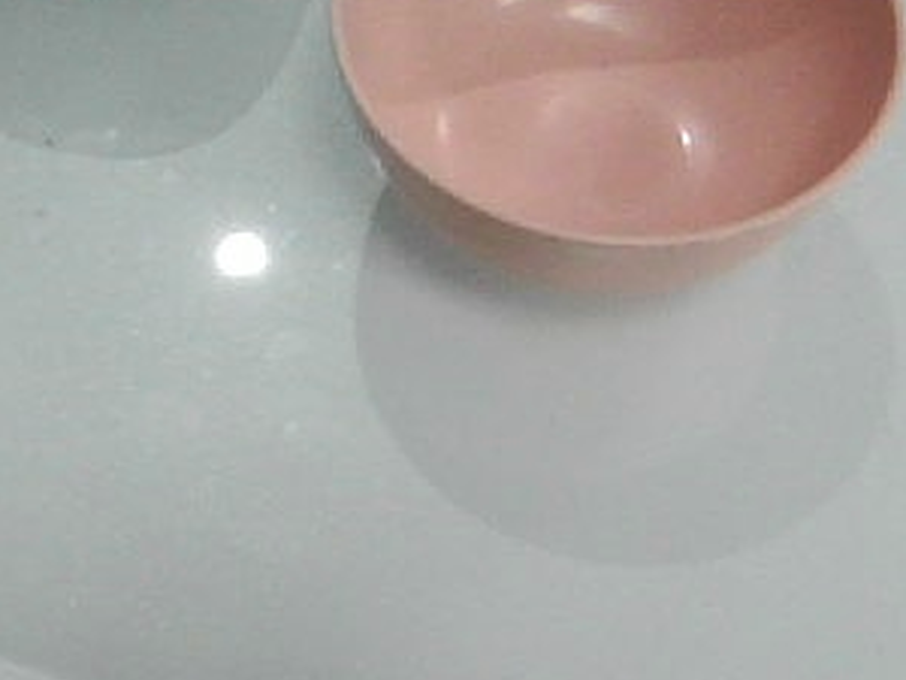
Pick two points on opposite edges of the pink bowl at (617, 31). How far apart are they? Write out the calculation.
True size ≈ 13.3 cm
Edge pixels: (332, 21), (902, 47)
Size in the image = √((902 − 332)² + (47 − 21)²) = 571 px
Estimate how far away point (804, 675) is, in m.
0.341
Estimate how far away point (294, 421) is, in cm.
36.8
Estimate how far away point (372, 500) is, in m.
0.359
